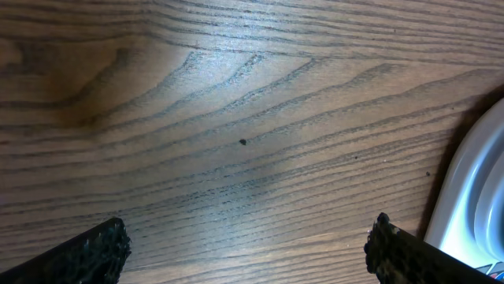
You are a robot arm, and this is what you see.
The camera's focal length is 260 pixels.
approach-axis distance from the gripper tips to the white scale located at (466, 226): 8.0 centimetres.
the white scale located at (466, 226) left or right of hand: Right.
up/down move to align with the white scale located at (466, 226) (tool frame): 7.5 centimetres down.
